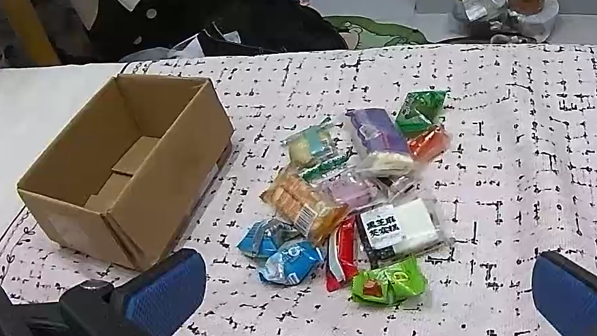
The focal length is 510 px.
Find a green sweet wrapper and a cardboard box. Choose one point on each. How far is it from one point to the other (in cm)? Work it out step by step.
Green sweet wrapper: at (385, 285), depth ~ 39.2 cm
Cardboard box: at (139, 132), depth ~ 62.4 cm
Gap across the image ~ 33.7 cm
Depth gap = 62.4 - 39.2 = 23.2 cm
Distance = sqrt(gap across the image**2 + depth gap**2) = sqrt(33.7**2 + 23.2**2) = 40.9 cm
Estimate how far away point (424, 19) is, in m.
1.595
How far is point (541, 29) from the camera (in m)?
1.396
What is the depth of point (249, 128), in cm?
61.5
